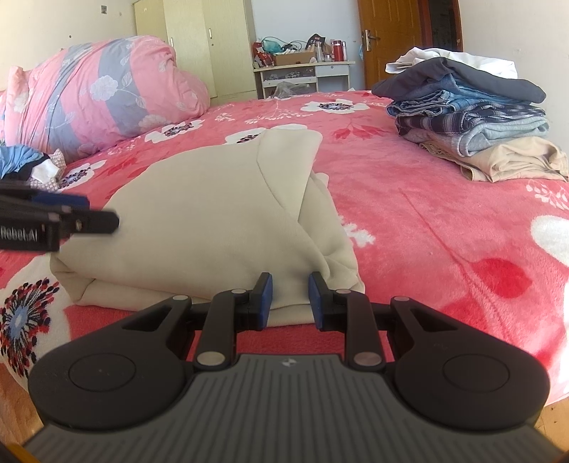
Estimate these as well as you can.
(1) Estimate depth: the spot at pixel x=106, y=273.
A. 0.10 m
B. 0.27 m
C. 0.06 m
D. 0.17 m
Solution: D
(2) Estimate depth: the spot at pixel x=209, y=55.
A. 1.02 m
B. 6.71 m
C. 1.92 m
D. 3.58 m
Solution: C
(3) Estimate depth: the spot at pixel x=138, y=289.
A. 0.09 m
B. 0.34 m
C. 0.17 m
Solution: C
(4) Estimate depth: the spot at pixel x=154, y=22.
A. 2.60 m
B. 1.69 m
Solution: B
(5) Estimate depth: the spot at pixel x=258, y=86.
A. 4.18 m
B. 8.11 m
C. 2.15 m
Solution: C
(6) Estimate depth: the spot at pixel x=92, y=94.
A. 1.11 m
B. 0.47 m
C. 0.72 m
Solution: C
